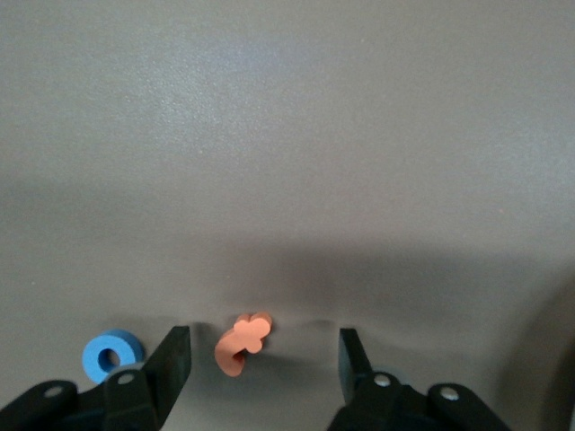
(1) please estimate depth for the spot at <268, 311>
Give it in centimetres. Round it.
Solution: Its depth is about 16 centimetres.
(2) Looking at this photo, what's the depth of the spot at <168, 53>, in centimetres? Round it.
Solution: Around 15 centimetres.
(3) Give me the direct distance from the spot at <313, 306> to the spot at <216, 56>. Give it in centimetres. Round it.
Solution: It's about 12 centimetres.
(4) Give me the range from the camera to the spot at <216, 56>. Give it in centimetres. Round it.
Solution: Around 15 centimetres.
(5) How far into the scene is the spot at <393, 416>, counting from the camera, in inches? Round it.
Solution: 4 inches.
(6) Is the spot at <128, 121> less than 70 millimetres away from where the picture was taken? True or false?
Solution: False.
